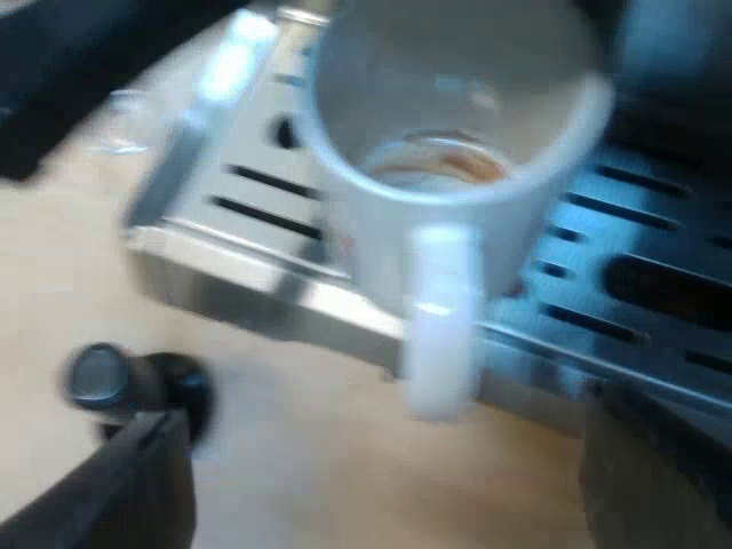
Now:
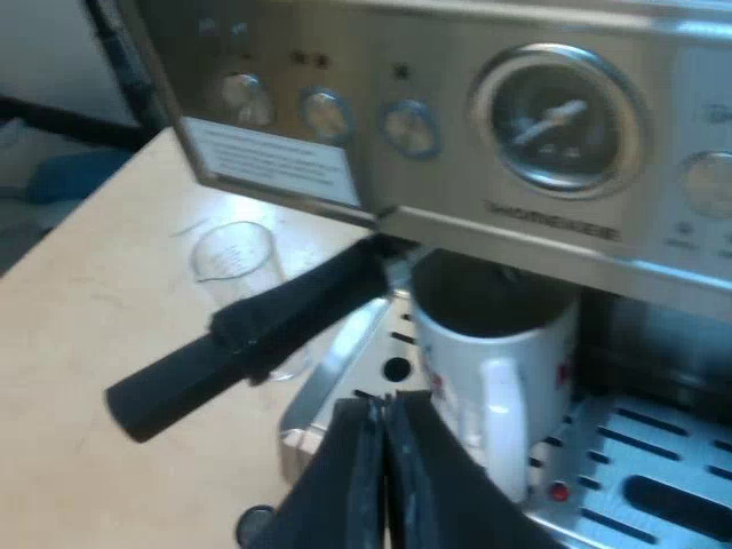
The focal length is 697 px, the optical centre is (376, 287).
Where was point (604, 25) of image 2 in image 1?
out of view
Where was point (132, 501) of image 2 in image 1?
out of view
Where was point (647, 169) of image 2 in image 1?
out of view
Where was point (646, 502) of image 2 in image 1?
[635, 292]
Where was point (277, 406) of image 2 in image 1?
[124, 192]
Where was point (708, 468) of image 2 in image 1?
[713, 239]
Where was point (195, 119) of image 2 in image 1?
out of view
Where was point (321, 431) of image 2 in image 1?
[186, 232]
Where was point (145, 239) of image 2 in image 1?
out of view
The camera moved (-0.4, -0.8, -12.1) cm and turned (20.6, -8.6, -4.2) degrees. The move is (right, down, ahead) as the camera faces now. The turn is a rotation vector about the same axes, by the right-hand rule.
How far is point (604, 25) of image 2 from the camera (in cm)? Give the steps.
Same point in image 1: out of view, so can't triangulate
Depth by eye ≈ 16.0 cm
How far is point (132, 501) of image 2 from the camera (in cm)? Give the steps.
Same point in image 1: out of view, so can't triangulate
Depth by eye ≈ 45.0 cm
